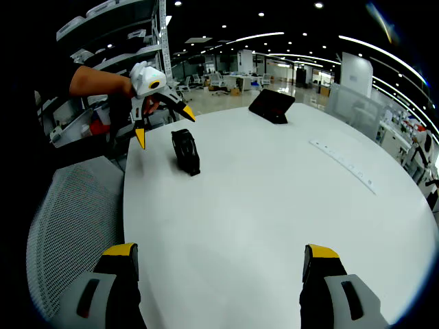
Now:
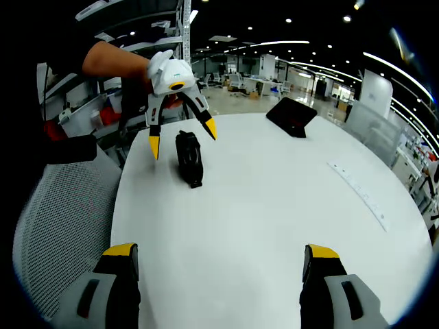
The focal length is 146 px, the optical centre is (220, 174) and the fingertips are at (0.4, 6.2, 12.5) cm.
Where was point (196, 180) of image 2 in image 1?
[194, 169]
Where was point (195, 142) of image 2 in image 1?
[190, 136]
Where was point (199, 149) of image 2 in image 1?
[193, 141]
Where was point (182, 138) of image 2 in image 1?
[177, 134]
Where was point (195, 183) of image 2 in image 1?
[194, 171]
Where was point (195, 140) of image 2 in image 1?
[190, 134]
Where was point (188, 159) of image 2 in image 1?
[186, 151]
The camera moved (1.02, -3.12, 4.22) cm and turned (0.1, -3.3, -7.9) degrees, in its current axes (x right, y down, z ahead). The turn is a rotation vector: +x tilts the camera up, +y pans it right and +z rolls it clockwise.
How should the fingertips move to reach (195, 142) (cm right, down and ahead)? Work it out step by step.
Match in image 1: (190, 136)
Lens distortion: small
Corrected for the turn = (190, 136) rotated by (-0.1, 3.3, 7.9) degrees = (204, 133)
Parallax in x = 204 - 195 = 9 px, too small to triangulate
Depth ≈ 27.4 cm
Right of the camera ≈ -4.8 cm
Down from the camera ≈ -6.2 cm
Offset = (right, down, depth) - fingertips = (-4.8, -6.2, 27.4) - (0.4, 6.2, 12.5) = (-5.2, -12.4, 14.9) cm
Would closing now pinch that exact spot? no
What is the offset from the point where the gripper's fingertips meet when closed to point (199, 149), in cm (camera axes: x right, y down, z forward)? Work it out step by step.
Match in image 1: (193, 141)
Lens distortion: too large to triangulate
Depth ≈ 27.7 cm
Right of the camera ≈ -4.2 cm
Down from the camera ≈ -5.0 cm
Offset = (right, down, depth) - fingertips = (-4.2, -5.0, 27.7) - (0.4, 6.2, 12.5) = (-4.6, -11.2, 15.2) cm
Would closing now pinch that exact spot? no
